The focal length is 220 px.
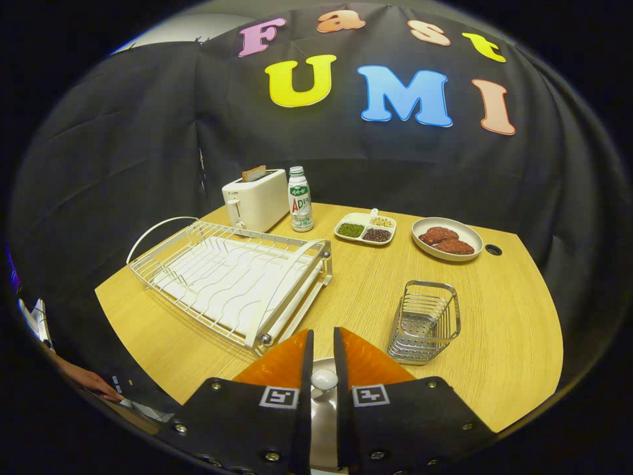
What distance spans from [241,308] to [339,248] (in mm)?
285

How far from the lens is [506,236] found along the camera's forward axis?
1.709 feet

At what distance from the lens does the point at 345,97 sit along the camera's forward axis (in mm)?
626

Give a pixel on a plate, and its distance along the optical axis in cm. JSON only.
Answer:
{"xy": [466, 234], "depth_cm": 51.1}

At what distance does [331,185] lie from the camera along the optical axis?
83.6 centimetres

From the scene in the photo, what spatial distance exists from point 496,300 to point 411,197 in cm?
57.0

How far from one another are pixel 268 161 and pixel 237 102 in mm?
366

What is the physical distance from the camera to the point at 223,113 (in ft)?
2.464

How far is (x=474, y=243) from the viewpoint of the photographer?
0.470m

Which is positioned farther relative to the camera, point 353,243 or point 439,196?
point 439,196

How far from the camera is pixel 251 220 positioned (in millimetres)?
557

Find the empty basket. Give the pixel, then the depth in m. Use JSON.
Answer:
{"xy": [426, 321], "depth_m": 0.284}

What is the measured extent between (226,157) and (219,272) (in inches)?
27.32

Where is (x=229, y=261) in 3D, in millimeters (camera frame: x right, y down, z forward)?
(-208, 64, 482)

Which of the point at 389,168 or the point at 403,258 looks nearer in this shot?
the point at 403,258

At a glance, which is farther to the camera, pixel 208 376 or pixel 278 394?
pixel 208 376

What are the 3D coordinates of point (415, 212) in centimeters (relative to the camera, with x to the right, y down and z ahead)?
(39.2, -12.0, 79.7)

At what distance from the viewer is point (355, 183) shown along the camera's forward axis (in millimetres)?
806

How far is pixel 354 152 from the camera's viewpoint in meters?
0.740

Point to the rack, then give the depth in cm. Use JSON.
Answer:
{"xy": [230, 278], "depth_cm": 42.9}

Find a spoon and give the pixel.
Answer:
(324,381)
